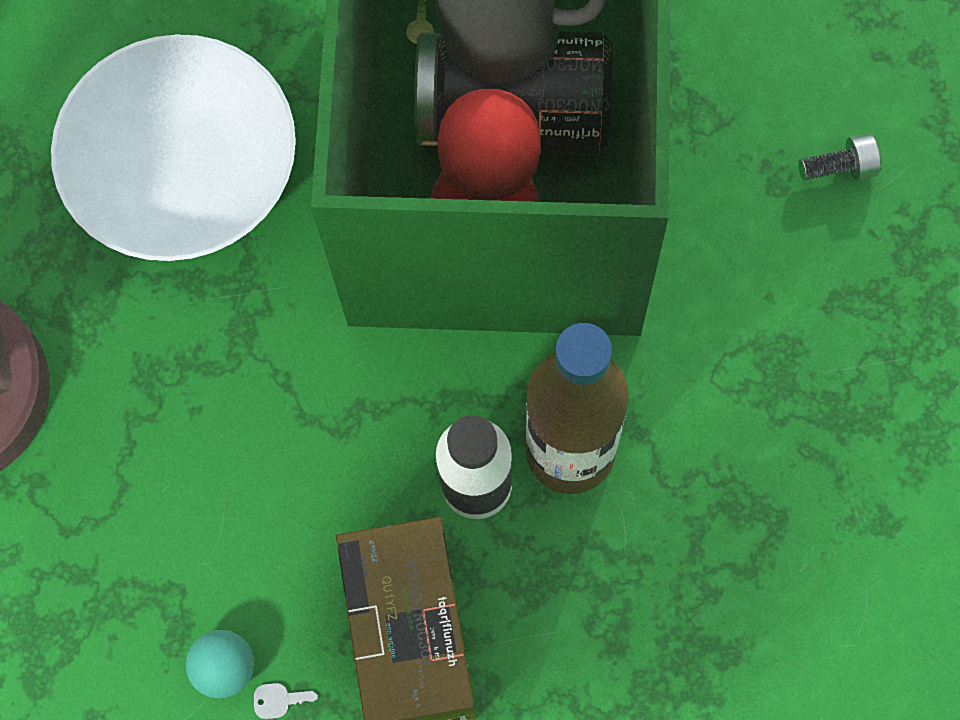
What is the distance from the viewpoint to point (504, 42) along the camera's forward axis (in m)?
1.076

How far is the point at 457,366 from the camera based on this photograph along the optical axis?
115.9cm

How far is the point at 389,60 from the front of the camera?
122.2 centimetres

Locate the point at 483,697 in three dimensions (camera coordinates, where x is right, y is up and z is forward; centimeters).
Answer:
(0.2, -21.6, 109.5)

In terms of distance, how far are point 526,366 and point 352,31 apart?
254 millimetres

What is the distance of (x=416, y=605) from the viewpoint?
40.88 inches

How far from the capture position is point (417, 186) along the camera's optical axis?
1.193m

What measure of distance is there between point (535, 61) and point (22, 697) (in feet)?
1.732

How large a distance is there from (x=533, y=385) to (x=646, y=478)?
0.550 feet

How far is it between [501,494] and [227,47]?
36.9cm

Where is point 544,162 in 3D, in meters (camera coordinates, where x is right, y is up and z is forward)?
(0.045, 0.138, 1.197)

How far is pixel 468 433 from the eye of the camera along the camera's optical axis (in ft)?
3.335

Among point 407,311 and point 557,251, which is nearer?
point 557,251

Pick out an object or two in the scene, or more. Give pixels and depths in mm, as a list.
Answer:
- key [278,700]: 1094 mm
- box [405,623]: 1035 mm

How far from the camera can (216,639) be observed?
3.514 ft

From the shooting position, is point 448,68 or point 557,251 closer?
point 557,251

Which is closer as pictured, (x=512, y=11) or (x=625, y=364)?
(x=512, y=11)

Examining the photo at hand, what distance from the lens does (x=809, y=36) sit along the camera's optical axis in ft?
4.014
